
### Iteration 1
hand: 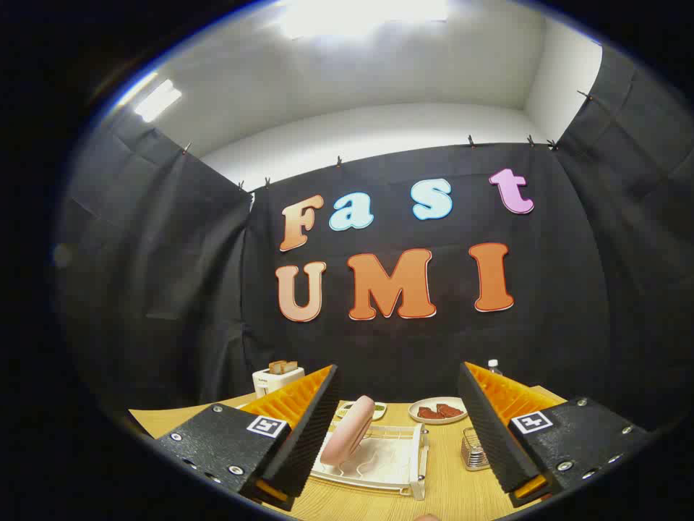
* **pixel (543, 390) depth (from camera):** 18.6 inches
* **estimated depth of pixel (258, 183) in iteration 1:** 59.2 inches
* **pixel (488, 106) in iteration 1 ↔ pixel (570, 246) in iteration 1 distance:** 62.2 inches

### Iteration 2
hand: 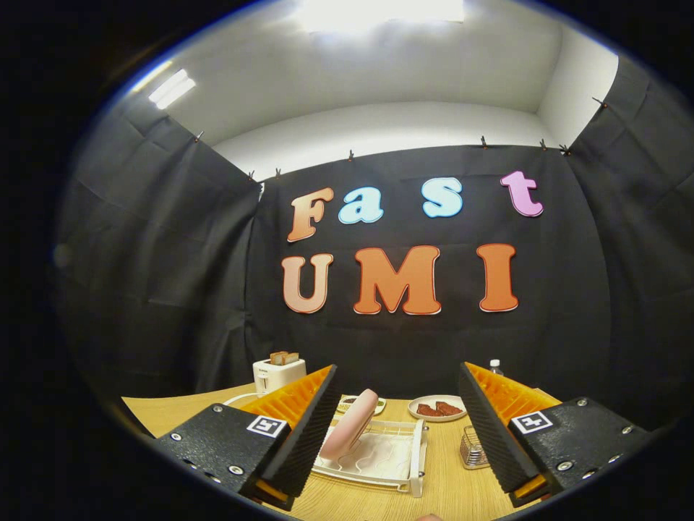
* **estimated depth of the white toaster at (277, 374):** 23.5 inches
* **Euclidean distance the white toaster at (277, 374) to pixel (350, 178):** 41.0 inches
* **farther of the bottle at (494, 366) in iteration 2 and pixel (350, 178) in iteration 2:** Pixel (350, 178) in iteration 2
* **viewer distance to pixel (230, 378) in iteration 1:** 34.8 inches
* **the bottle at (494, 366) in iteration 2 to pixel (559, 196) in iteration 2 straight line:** 35.5 inches
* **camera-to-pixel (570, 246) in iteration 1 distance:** 24.6 inches
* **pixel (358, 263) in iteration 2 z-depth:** 37.7 inches
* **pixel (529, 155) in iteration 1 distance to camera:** 32.4 inches
